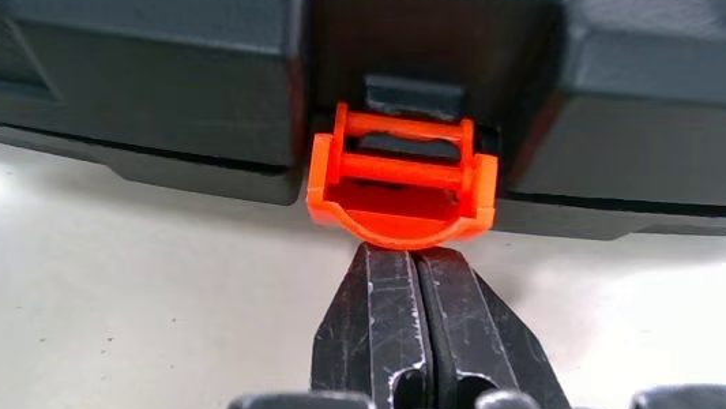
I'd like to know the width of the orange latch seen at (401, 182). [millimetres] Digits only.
26
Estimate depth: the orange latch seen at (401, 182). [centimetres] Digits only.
7.9
